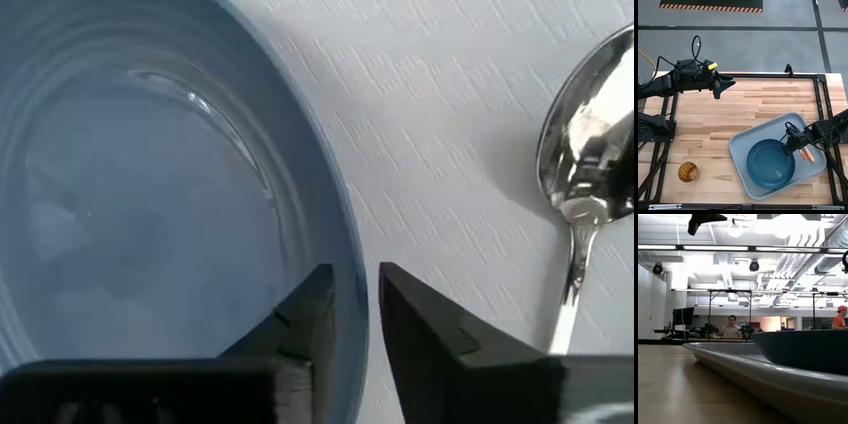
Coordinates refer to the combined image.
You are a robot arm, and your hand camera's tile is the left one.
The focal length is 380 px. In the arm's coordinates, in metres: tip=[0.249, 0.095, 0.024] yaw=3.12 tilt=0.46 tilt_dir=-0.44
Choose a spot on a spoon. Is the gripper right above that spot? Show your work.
Spoon: pixel (599, 131)
Where the gripper would land: (389, 249)
Gap right in the picture ~ 0.059 m
Gap up in the picture ~ 0.042 m
Picture right, in the arm's axes = (cos(yaw), sin(yaw)) = (cos(3.12), sin(3.12)) = (-1.000, 0.022)
Picture up, in the arm's axes = (-sin(yaw), cos(yaw)) = (-0.022, -1.000)
Move = gap right * picture right + gap up * picture up = 0.059 * (-1.000, 0.022) + 0.042 * (-0.022, -1.000) = (-0.060, -0.041) m
Target = tip + move = (0.249, 0.095) + (-0.060, -0.041) = (0.189, 0.054) m
Length of the move = sqrt((-0.060)**2 + (-0.041)**2) = 0.073 m
Lined up (within 0.02 m)? 0.073 >= 0.02, so no
